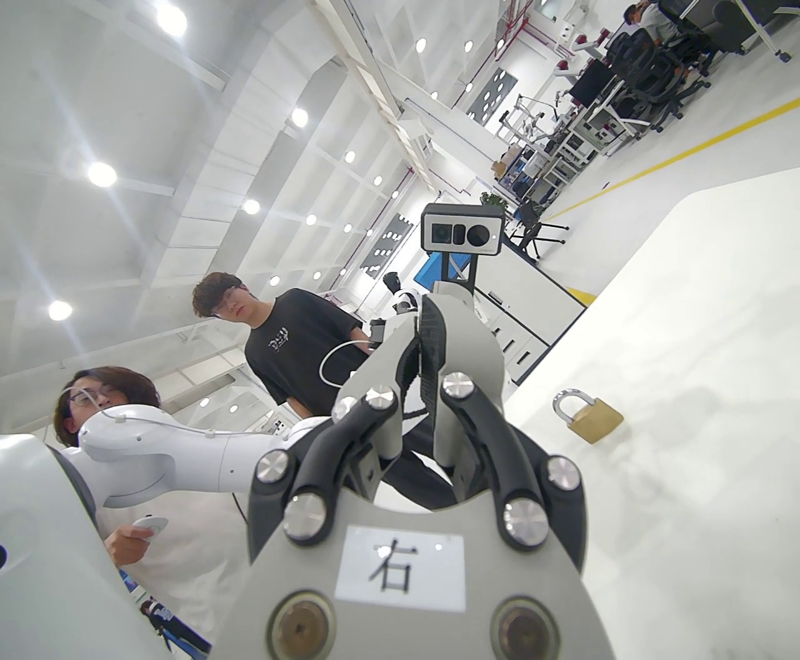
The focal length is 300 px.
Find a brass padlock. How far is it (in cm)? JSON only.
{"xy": [595, 420], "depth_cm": 29.7}
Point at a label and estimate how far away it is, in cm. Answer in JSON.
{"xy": [387, 567], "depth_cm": 5.1}
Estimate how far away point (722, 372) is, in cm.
22.6
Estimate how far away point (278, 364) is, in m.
1.125
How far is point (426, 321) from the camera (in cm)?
11.9
